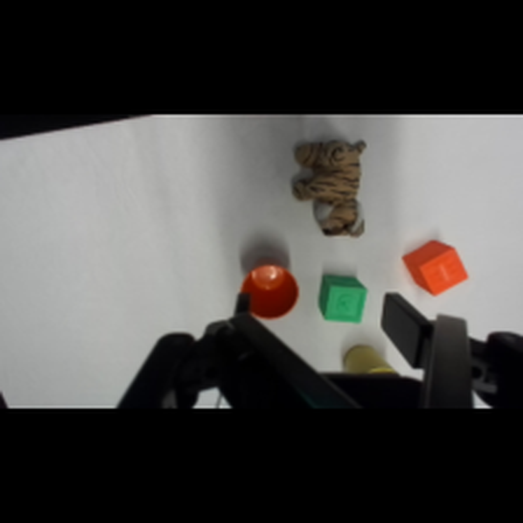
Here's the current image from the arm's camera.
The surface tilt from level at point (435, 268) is 4 degrees.
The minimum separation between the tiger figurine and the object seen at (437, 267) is 9 centimetres.
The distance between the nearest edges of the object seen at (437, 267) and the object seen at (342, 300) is 7 centimetres.
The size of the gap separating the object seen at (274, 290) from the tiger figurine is 7 centimetres.
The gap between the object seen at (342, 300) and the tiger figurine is 7 centimetres.
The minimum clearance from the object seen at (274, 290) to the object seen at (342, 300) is 5 centimetres.
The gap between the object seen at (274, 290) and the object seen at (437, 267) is 17 centimetres.
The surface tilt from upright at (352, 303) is 89 degrees.
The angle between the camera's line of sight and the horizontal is 75 degrees.
